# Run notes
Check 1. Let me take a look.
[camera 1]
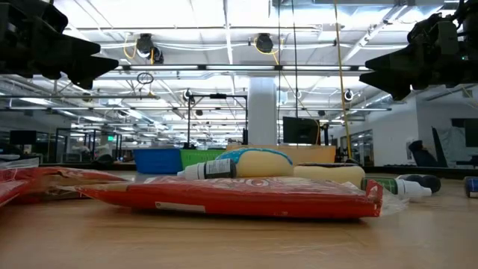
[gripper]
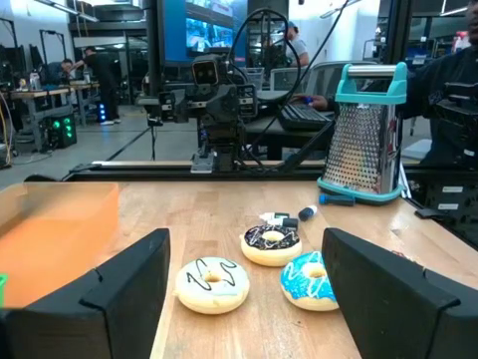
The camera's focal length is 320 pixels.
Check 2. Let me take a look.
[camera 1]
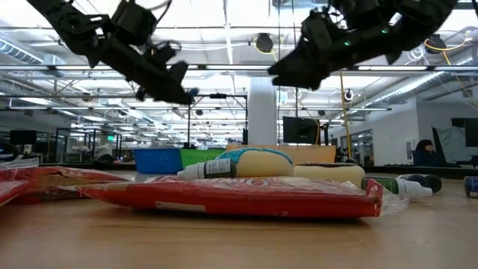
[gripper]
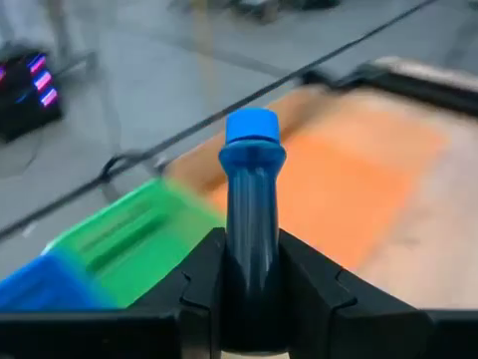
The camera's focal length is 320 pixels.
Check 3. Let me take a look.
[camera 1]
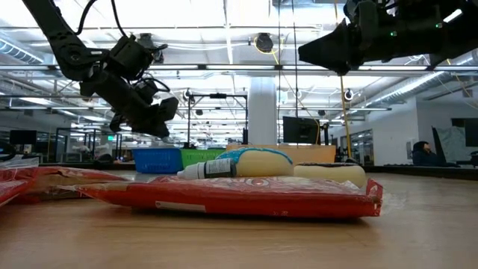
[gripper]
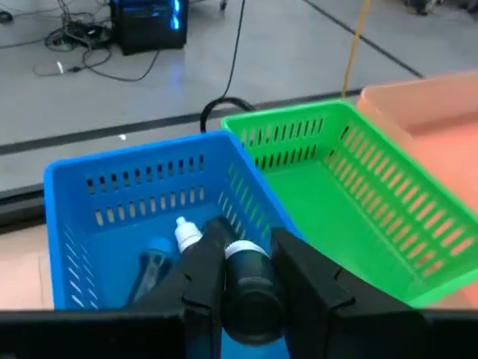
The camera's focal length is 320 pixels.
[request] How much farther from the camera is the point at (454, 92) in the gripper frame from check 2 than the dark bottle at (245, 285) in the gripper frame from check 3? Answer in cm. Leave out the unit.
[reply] 47.8
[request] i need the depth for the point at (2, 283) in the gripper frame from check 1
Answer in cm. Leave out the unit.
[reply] 28.9
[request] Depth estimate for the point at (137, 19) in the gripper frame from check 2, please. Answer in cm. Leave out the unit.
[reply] 391.6
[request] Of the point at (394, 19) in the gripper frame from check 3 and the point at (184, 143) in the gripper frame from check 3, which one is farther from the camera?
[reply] point at (394, 19) in the gripper frame from check 3
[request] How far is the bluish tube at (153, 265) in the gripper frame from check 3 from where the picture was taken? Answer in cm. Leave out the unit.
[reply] 17.5
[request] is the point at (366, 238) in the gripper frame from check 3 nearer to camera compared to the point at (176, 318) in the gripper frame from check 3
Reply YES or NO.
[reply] NO
